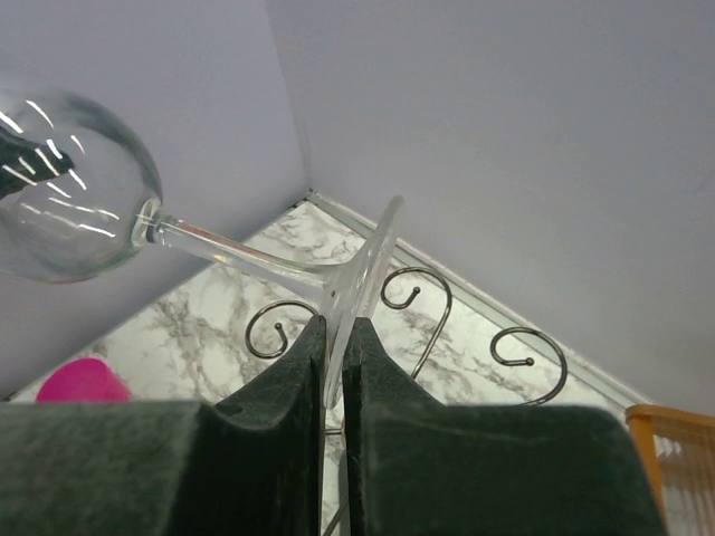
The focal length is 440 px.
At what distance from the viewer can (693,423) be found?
0.412 meters

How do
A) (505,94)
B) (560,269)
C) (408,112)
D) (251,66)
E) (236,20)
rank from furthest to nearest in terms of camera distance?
(251,66)
(236,20)
(408,112)
(560,269)
(505,94)

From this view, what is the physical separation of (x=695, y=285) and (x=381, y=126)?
18.44 inches

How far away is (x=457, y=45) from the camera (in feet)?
1.684

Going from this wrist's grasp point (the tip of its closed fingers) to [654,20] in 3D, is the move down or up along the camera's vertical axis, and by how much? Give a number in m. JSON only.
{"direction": "up", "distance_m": 0.227}

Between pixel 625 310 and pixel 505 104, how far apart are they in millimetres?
300

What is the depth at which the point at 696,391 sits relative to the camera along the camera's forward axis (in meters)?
0.545

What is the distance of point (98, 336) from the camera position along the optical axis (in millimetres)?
789

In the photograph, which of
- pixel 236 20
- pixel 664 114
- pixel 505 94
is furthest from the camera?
pixel 236 20

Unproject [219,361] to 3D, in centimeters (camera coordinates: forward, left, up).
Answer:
(69.8, 22.3, -14.5)

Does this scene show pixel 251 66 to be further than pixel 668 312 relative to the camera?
Yes

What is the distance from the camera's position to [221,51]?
2.279ft

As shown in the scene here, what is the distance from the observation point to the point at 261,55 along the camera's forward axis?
74.8cm

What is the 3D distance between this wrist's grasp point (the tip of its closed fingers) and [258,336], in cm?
60.2

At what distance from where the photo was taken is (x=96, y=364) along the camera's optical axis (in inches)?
20.43

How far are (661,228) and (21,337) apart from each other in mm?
903

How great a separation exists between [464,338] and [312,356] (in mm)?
616

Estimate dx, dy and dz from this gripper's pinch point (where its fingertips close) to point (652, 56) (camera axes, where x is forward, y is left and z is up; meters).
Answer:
(0.229, -0.262, 0.204)

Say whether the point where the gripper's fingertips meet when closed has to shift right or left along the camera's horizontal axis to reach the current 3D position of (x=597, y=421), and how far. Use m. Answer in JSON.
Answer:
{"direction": "right", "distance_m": 0.025}

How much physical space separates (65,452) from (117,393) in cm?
56.8

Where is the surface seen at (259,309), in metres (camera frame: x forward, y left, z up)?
(0.758, 0.172, -0.069)

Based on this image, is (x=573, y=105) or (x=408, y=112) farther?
(x=408, y=112)

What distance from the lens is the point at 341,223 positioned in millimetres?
885

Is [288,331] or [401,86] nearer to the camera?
[401,86]

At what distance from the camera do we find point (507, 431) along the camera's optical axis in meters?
0.033

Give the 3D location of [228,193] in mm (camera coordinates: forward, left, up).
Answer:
(841, 251, 146)

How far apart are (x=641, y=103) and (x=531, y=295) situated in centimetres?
32.6
